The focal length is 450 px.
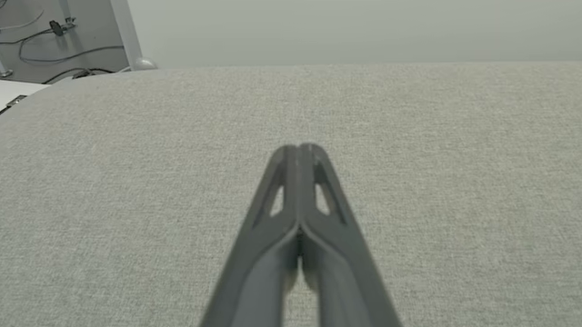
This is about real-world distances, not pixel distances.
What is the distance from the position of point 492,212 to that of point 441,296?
0.072 m

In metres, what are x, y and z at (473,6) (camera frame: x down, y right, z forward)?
(-0.225, 0.260, 0.618)

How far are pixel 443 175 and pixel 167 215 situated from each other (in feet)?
0.618

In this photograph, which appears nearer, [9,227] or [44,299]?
[44,299]

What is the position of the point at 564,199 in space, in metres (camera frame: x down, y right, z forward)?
(0.022, 0.172, 0.282)

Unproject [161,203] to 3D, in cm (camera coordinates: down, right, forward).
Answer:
(2.7, -9.0, 30.7)

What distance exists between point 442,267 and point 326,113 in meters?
0.165

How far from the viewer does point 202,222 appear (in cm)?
29.1

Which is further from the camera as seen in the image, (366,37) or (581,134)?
(366,37)

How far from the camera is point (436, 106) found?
0.372 m

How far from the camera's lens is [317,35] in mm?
678

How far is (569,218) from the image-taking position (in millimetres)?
271

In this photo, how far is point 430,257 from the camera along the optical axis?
259mm

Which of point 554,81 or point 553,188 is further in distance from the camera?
point 554,81

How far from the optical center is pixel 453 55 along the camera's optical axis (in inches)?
26.56

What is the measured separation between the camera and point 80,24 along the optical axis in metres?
1.534

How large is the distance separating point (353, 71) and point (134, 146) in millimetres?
225

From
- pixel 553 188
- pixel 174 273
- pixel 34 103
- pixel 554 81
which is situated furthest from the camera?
pixel 34 103

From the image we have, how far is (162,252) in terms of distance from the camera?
27.5 cm

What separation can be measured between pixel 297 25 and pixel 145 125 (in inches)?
14.50

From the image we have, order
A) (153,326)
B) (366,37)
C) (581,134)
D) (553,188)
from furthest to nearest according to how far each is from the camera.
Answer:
1. (366,37)
2. (581,134)
3. (553,188)
4. (153,326)

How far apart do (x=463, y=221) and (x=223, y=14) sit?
52.4 cm

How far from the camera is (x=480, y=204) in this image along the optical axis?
0.284m
